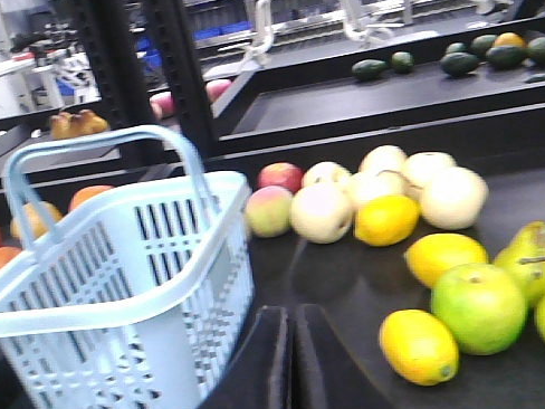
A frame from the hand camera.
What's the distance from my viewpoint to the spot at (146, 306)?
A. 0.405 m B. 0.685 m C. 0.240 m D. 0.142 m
A.
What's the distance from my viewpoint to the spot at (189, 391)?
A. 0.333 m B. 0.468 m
B.
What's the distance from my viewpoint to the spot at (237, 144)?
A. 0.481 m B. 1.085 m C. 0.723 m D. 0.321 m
B.
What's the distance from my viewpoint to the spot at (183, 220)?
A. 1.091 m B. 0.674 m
B.
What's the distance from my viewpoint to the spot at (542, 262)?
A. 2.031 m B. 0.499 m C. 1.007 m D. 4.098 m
B.
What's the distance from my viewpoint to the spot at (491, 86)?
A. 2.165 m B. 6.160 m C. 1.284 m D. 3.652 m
C.
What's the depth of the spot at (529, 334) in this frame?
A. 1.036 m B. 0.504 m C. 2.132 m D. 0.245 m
B.
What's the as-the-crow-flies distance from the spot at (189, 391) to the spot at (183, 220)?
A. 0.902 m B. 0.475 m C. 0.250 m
C.
